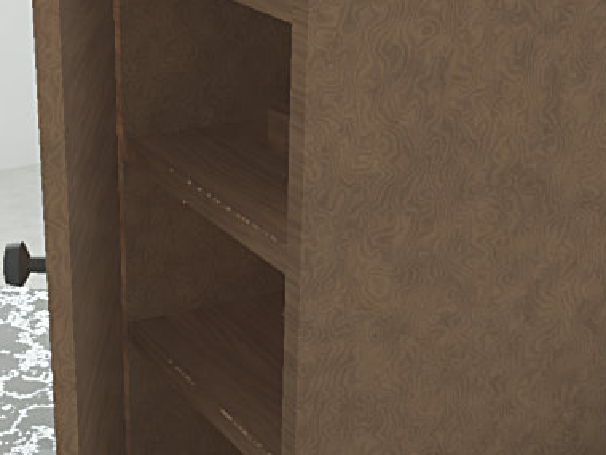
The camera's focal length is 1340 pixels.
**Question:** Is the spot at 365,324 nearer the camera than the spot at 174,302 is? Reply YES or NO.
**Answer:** YES

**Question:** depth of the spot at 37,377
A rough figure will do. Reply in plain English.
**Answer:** Looks like 129 cm.

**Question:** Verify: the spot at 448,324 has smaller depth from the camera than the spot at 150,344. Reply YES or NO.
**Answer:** YES

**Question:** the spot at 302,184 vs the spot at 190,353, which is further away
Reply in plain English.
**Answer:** The spot at 190,353 is the farther one.

